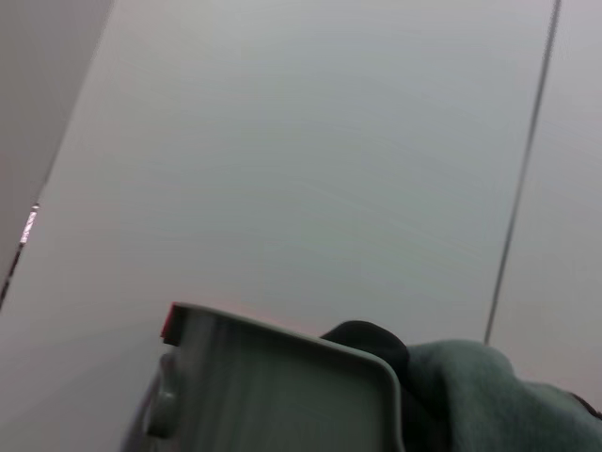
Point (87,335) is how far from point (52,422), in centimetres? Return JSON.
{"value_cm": 6.7}
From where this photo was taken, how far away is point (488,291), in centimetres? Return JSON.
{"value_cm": 53.4}
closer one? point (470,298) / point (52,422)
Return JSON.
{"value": "point (52,422)"}
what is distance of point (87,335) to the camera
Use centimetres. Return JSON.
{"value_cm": 43.9}
